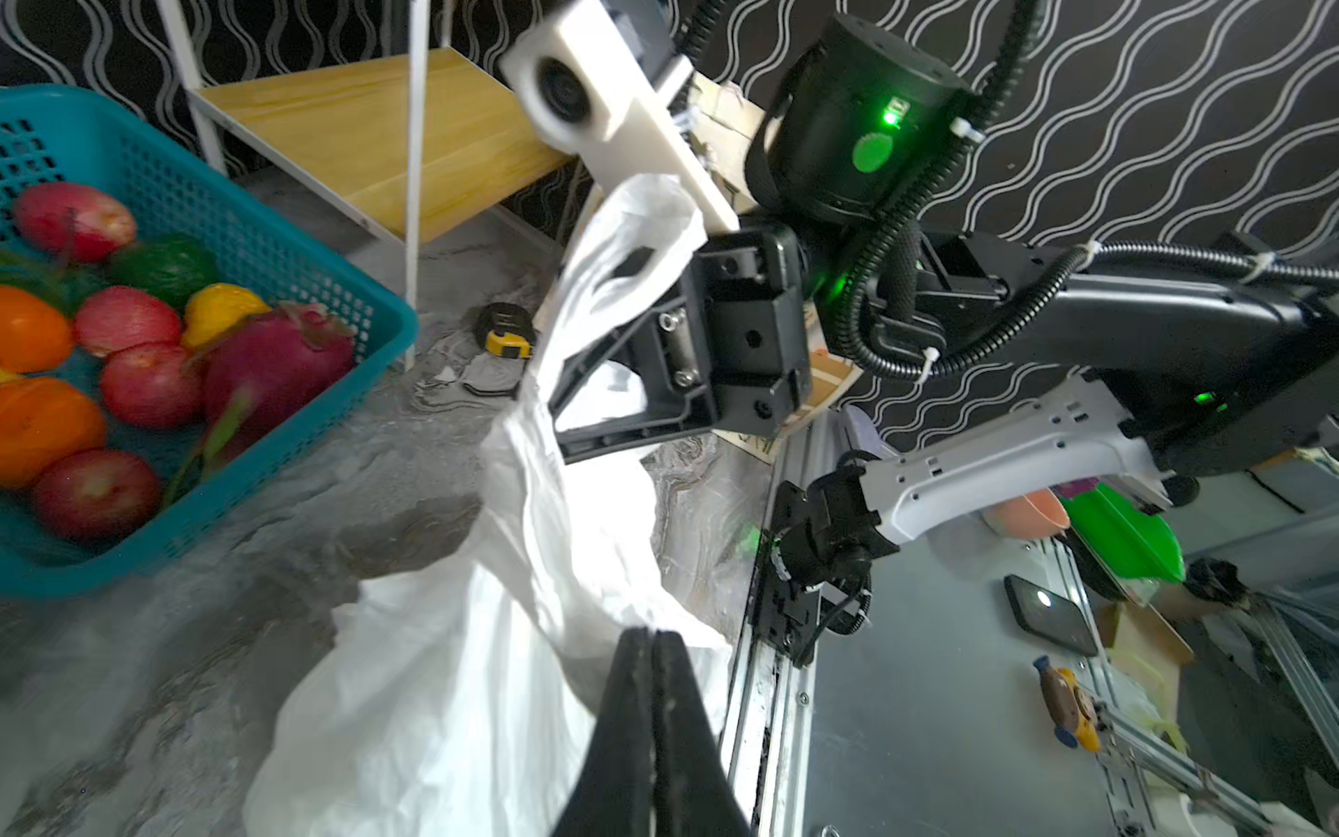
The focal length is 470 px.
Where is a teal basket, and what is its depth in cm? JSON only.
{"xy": [109, 152], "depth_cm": 40.3}
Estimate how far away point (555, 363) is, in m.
0.144
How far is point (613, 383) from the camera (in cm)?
17.1
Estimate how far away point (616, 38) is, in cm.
13.6
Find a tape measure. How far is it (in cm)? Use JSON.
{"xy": [504, 329], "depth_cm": 53.3}
